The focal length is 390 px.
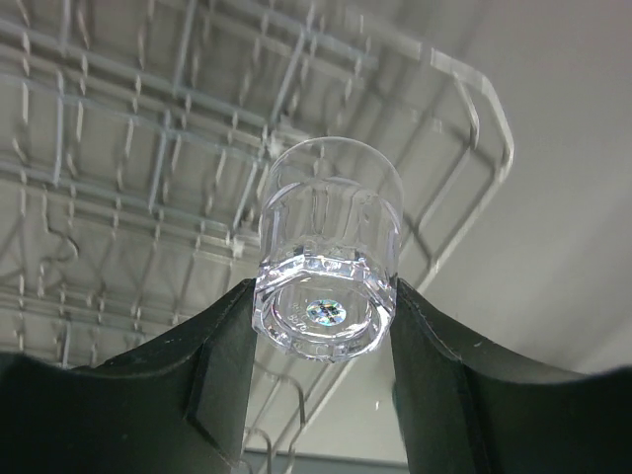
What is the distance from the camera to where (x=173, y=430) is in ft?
0.22

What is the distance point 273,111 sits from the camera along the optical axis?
0.24 metres

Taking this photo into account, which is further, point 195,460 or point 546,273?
point 546,273

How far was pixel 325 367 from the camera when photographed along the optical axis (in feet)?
1.29

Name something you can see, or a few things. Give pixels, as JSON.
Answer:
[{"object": "tiny clear glass", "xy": [329, 247]}]

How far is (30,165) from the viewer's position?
0.25m

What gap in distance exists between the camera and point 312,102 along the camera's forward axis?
245 millimetres

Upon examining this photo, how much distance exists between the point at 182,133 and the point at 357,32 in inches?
4.91

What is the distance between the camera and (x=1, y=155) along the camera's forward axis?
241 mm

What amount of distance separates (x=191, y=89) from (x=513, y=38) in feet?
0.66

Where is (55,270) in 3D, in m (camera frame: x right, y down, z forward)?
(-0.204, 0.025, 0.293)

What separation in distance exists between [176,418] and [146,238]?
0.24 meters

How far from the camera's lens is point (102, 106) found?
0.759 ft

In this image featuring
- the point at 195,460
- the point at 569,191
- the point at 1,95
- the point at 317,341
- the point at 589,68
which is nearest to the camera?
the point at 195,460

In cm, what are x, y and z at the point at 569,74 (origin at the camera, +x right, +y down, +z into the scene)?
(16.4, -10.8, 25.2)

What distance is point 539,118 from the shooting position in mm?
267

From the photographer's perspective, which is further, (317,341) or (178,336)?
(317,341)

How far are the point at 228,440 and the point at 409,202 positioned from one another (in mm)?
228
